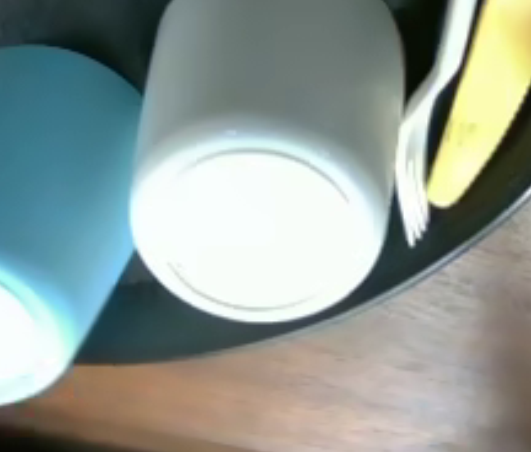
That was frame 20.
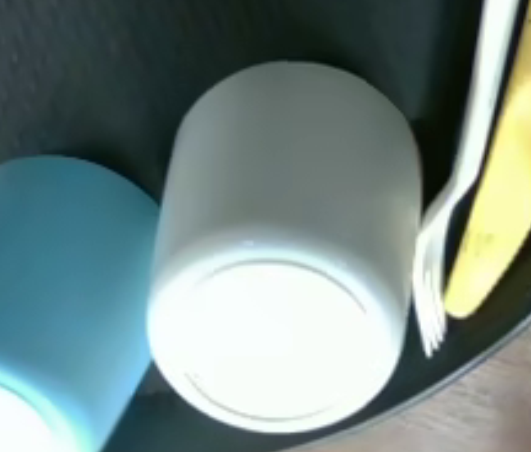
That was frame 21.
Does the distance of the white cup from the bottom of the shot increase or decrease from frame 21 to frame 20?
increase

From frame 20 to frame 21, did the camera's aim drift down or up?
up

